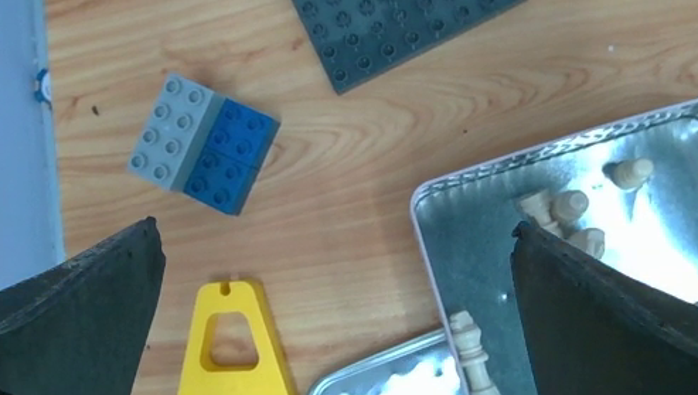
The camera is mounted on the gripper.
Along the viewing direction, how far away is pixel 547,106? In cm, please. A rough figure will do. approx. 35 centimeters
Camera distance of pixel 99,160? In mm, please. approx. 405 millimeters
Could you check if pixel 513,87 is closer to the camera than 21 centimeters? no
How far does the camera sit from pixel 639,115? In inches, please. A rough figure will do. approx. 12 inches
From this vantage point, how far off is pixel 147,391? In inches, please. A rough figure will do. approx. 15 inches
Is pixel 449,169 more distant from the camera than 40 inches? no
